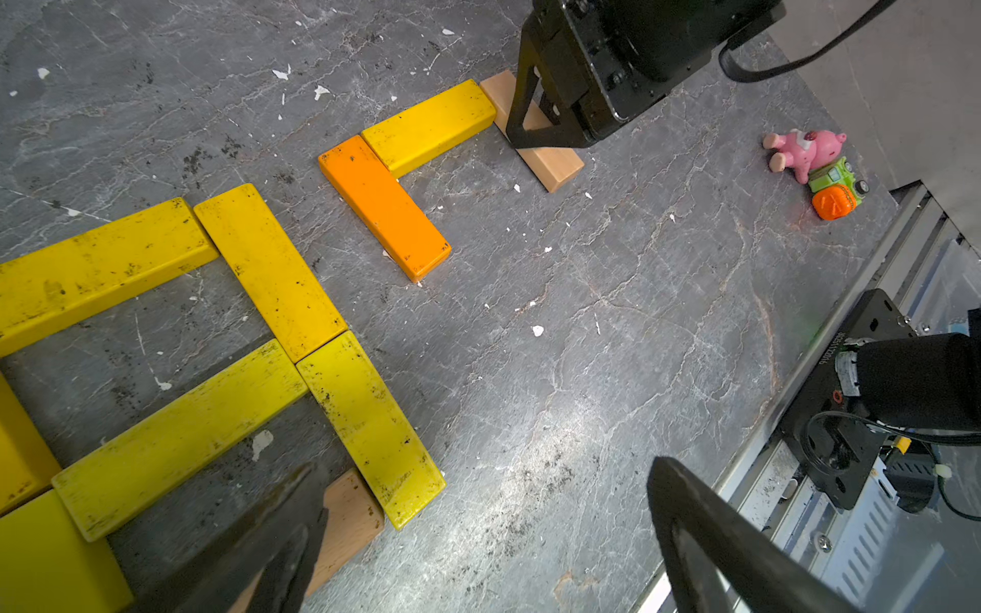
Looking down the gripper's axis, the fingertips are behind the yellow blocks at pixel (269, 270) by 9.7 cm.
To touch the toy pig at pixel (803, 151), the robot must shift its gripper 30.1 cm to the right, 5.4 cm up and 28.4 cm forward.
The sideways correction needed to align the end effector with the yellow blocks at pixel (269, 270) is 11.1 cm to the left.
